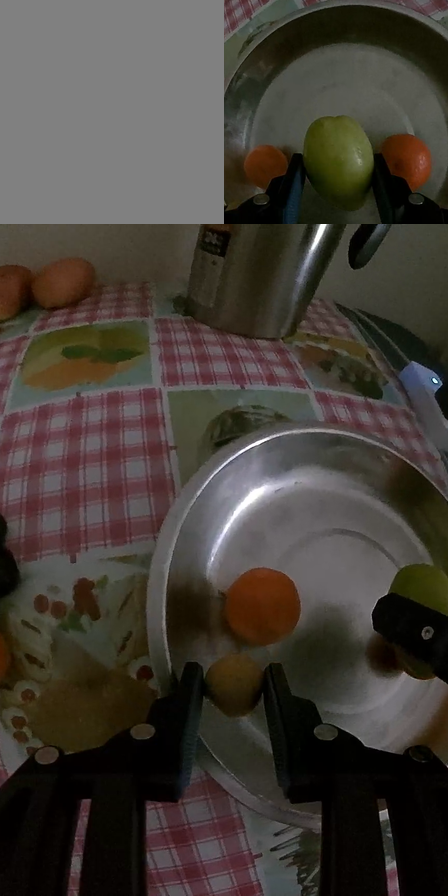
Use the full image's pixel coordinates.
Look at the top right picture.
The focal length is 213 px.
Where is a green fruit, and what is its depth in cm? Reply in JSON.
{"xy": [338, 161], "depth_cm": 10.0}
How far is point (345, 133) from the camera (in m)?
0.105
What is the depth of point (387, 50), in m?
0.168
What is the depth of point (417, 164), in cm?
11.9
